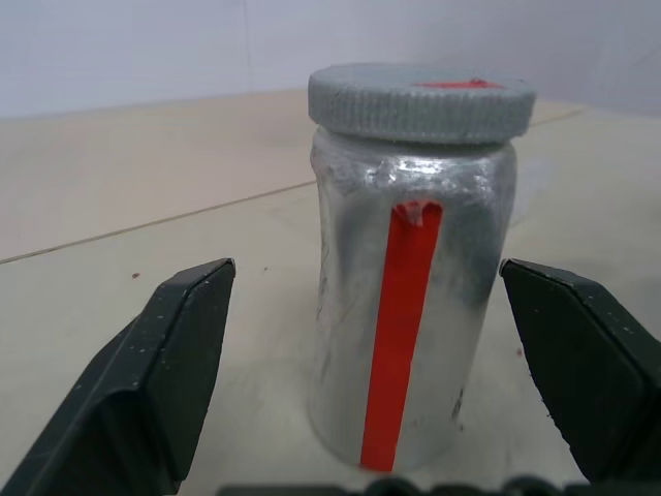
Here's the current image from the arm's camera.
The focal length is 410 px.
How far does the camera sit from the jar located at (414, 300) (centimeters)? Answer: 8.5
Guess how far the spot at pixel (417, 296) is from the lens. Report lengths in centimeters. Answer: 8.4
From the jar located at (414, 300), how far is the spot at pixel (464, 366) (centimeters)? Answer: 3.3
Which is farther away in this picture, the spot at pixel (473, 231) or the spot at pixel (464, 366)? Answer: spot at pixel (464, 366)
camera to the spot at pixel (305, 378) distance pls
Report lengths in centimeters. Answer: 14.4
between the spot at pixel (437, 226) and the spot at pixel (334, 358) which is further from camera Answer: spot at pixel (334, 358)
